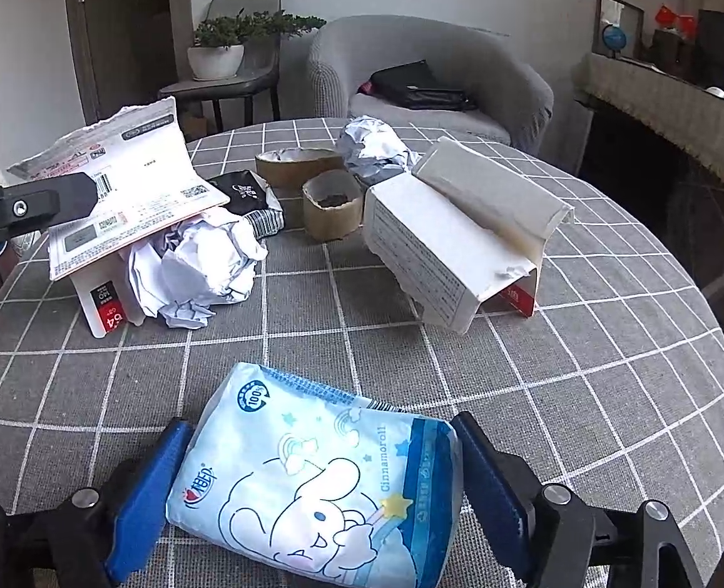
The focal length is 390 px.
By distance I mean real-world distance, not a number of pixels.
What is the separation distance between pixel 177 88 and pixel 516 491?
1.536 m

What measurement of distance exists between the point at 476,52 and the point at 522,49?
32.1 centimetres

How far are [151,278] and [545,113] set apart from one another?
3.627ft

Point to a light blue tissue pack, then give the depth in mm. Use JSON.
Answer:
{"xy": [321, 487], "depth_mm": 89}

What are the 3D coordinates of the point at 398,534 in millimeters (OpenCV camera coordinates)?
(11, 60, 83)

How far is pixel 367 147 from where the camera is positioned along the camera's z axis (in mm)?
199

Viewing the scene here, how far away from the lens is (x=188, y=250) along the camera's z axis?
0.133 meters

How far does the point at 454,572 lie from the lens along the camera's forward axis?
3.39 inches

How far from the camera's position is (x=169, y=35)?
2090 mm

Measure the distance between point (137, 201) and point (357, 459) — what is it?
0.128 m

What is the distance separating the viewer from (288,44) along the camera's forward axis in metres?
1.353

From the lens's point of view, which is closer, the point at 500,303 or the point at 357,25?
the point at 500,303

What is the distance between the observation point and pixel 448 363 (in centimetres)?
14.7

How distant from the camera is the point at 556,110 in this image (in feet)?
4.512

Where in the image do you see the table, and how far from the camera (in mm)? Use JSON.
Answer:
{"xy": [603, 393], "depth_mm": 137}

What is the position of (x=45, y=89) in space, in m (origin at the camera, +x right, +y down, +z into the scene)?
(-1.673, -1.170, 1.335)

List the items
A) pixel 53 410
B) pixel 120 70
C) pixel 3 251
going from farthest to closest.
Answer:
pixel 120 70 → pixel 3 251 → pixel 53 410

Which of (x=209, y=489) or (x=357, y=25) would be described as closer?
(x=209, y=489)

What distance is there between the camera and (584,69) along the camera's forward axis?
3.953 ft
